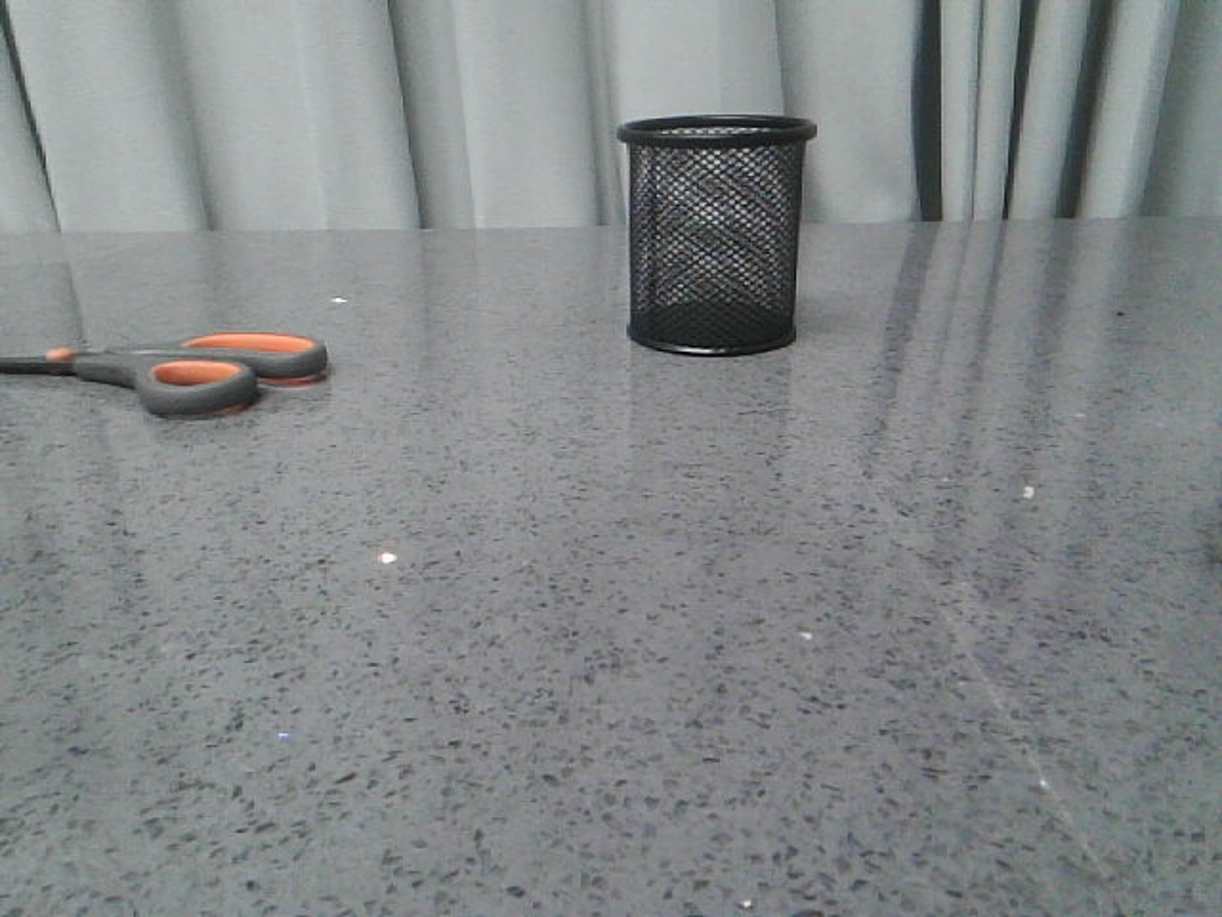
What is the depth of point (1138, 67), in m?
0.677
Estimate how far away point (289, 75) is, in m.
0.707
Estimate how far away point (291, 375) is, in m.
0.389
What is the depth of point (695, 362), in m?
0.422
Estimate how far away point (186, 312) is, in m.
0.726
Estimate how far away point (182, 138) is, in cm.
68.3
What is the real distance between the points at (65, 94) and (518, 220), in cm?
32.6
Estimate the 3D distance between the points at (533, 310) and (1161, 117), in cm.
52.6
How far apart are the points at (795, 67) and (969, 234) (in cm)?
18.4
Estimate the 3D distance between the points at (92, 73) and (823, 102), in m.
0.529
